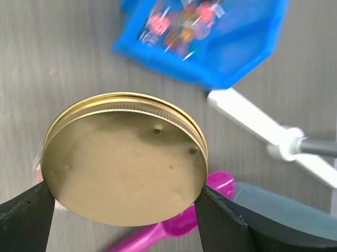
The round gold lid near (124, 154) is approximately 77 mm in width.
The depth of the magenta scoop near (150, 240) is 345 mm.
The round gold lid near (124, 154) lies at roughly 118 mm from the camera.
